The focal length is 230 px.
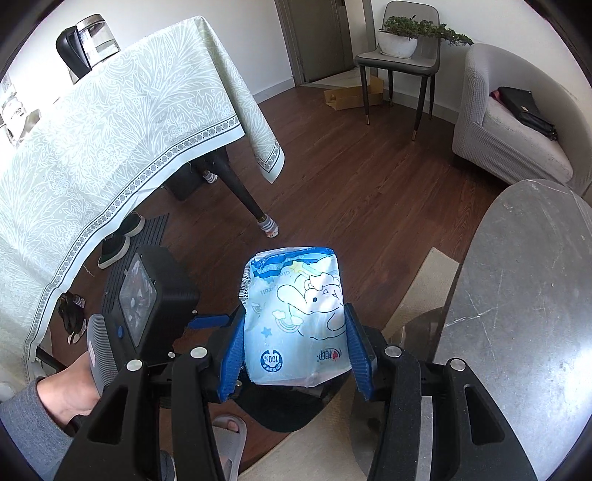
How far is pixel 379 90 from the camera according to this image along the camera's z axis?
120.5 centimetres

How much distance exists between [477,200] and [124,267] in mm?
1672

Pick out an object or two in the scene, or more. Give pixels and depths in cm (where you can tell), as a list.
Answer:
- armchair (511, 122)
- light blue tissue pack (296, 315): 10.6 cm
- round grey table (518, 296)

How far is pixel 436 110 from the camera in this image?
3.576 ft

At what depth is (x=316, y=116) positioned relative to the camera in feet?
4.273

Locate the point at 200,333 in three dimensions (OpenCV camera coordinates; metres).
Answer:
(-0.313, 0.278, 0.665)

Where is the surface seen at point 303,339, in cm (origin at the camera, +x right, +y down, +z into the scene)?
(0.4, 4.2, 9.9)

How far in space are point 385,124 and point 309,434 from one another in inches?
58.59

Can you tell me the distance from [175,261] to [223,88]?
1.166 feet

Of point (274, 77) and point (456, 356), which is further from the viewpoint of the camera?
point (274, 77)

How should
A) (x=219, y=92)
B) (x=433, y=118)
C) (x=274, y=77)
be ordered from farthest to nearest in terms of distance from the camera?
(x=274, y=77), (x=433, y=118), (x=219, y=92)

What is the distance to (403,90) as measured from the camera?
115.6cm

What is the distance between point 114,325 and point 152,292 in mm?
67

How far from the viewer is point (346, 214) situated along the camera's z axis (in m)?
0.814

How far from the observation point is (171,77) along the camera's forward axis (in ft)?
0.868

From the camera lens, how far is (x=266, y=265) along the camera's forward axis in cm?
12.7

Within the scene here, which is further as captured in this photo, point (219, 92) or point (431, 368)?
point (219, 92)

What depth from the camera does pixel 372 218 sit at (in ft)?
2.565
